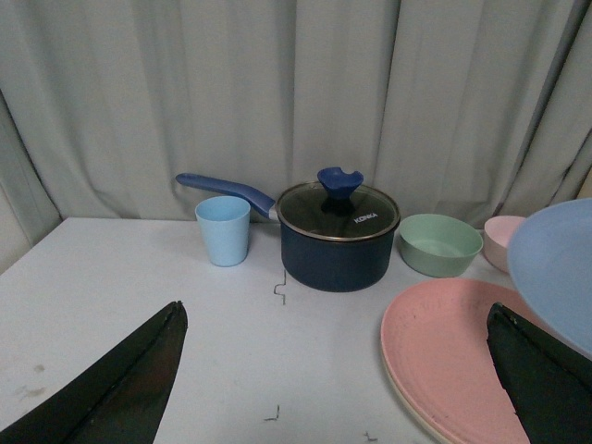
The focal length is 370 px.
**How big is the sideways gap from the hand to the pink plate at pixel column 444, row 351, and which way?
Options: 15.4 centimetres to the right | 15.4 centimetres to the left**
15.4 centimetres to the right

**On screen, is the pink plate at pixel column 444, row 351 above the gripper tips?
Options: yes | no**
no

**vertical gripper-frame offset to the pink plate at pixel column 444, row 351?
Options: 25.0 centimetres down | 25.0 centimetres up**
25.0 centimetres down

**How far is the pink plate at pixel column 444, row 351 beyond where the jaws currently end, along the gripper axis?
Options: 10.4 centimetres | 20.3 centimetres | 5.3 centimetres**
20.3 centimetres

